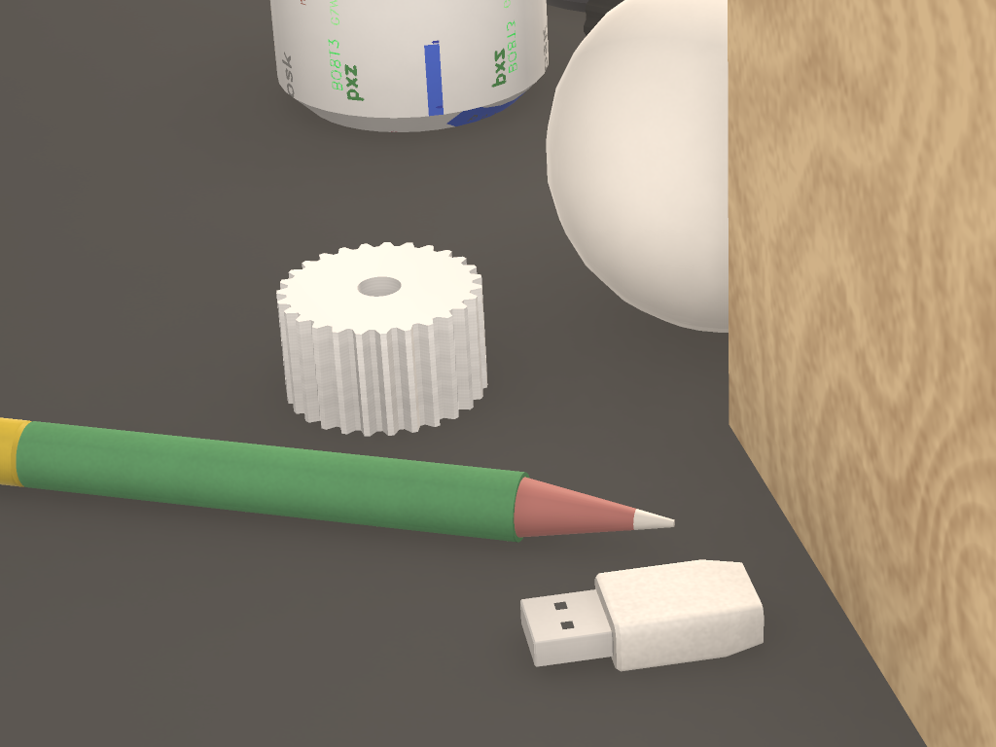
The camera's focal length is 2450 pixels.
**Looking at this photo, would you say the gear at [383, 337] is nearer to the camera than point [875, 236]?**
No

**Looking at this photo, would you say point [426, 76] is nearer to the camera than the marker at [303, 483]?**
No

**Looking at this photo, would you say point [354, 310] is nearer to the camera than point [294, 669]?**
No

**47 cm — is the plug at [648, 617] closer than that to the camera?**
Yes

**What's the depth of point [865, 362] in this frame? Give it in cm.**
34.9

**what is distance of point [456, 687] to the camera
Give it in cm.**
36.4

**Point [655, 572] — depth? Give it in cm.**
37.3

